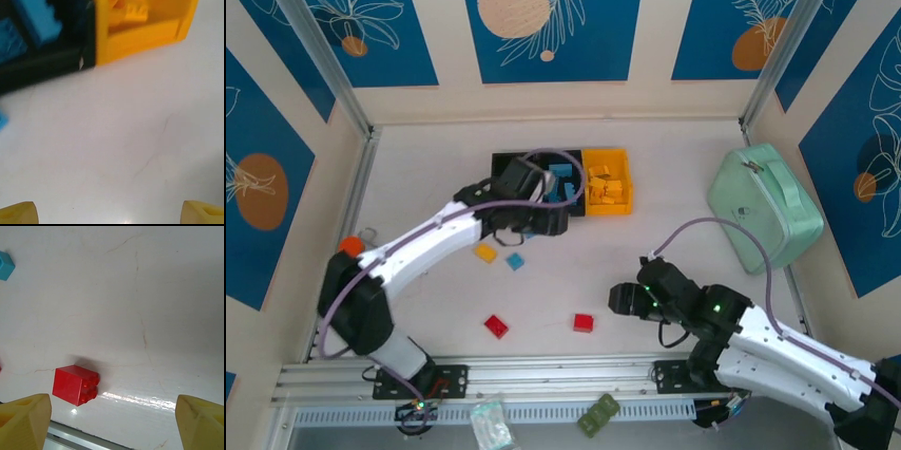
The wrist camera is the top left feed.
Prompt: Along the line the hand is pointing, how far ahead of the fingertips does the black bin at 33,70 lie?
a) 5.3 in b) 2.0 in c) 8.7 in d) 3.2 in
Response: a)

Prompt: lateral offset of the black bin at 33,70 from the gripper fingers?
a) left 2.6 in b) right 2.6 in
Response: a)

